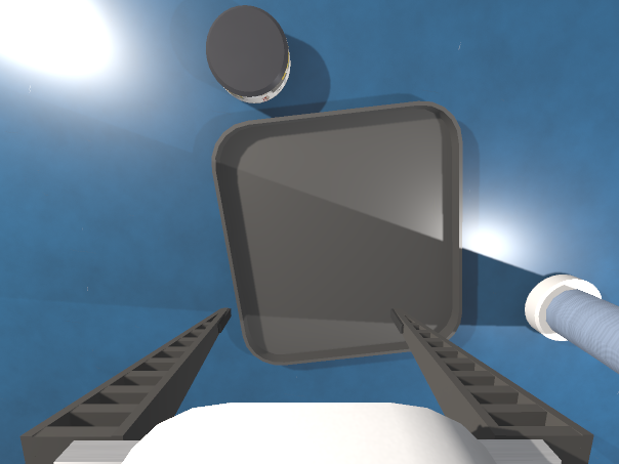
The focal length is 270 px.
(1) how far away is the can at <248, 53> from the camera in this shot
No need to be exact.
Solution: 28 cm
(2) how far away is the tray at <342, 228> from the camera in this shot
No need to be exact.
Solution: 35 cm
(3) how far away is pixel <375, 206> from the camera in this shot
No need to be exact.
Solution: 34 cm
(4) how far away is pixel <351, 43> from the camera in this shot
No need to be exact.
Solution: 31 cm
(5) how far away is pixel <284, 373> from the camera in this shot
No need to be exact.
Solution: 40 cm
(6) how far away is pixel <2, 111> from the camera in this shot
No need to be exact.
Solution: 32 cm
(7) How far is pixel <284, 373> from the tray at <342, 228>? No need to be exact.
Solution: 23 cm
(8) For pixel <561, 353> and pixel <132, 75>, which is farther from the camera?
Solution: pixel <561, 353>
